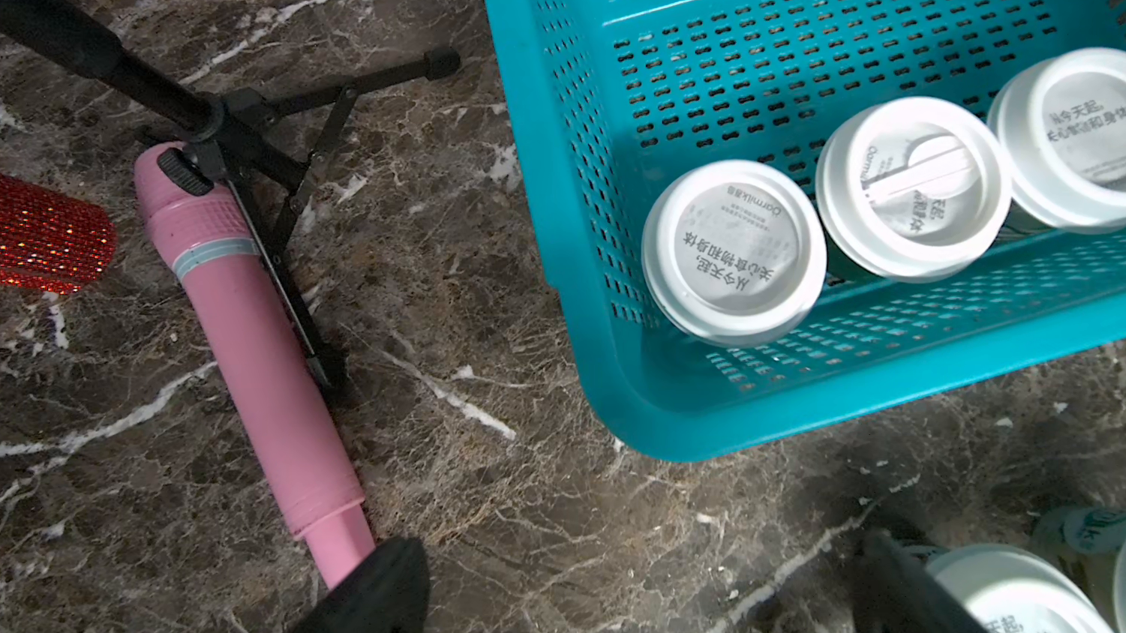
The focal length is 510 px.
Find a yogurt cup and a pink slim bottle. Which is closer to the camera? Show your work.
Yogurt cup: at (733, 243), depth ≈ 20.4 cm
Pink slim bottle: at (197, 231), depth ≈ 24.7 cm
Depths: 20.4 < 24.7
Closer to the camera: yogurt cup
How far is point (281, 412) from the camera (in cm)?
23.8
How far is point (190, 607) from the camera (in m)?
0.248
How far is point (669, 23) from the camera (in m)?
0.305
